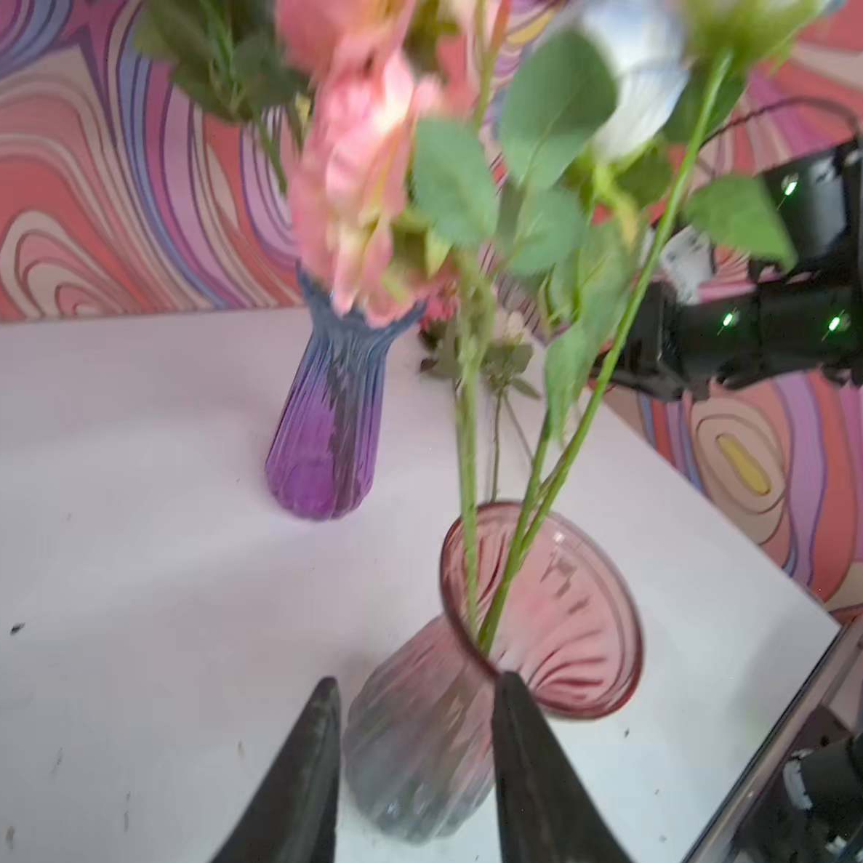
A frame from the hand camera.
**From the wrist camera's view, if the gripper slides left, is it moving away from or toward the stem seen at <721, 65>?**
away from

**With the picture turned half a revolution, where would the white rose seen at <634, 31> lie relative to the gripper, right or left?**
left

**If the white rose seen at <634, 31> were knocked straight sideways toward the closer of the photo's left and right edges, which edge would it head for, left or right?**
right

